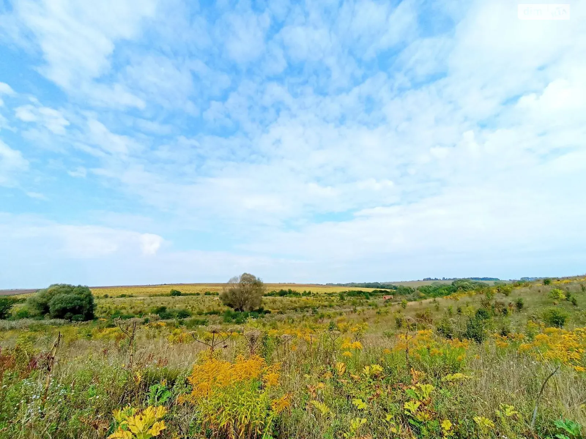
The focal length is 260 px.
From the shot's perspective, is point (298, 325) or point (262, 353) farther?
point (298, 325)

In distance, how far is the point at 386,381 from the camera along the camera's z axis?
4688 mm

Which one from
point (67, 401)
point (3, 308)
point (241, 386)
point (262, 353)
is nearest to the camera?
point (241, 386)

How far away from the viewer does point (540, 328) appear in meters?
10.2

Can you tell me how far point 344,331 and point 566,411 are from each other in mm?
9540

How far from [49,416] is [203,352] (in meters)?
2.25

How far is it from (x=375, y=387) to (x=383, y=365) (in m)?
1.53

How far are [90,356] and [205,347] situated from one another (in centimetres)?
322

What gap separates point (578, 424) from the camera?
2.69 m

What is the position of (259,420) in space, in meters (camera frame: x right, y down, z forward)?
(-0.35, 2.10, 2.71)

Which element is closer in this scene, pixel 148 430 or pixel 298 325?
pixel 148 430

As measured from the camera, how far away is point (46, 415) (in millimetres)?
2756

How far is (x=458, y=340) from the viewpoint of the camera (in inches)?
316

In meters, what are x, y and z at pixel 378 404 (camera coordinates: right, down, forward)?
(1.21, 2.61, 3.67)

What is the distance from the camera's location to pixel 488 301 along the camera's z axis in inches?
658

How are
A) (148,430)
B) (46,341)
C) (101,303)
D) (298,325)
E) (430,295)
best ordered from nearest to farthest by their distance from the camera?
1. (148,430)
2. (46,341)
3. (298,325)
4. (430,295)
5. (101,303)

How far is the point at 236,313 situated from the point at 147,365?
28131mm

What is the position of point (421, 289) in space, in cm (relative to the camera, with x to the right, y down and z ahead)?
(2867, 1570, 5797)

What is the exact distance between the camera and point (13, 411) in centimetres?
287

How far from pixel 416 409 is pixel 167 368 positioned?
4548 millimetres

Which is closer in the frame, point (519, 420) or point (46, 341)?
point (519, 420)

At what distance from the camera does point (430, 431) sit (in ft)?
9.90

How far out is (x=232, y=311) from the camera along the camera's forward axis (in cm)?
3331
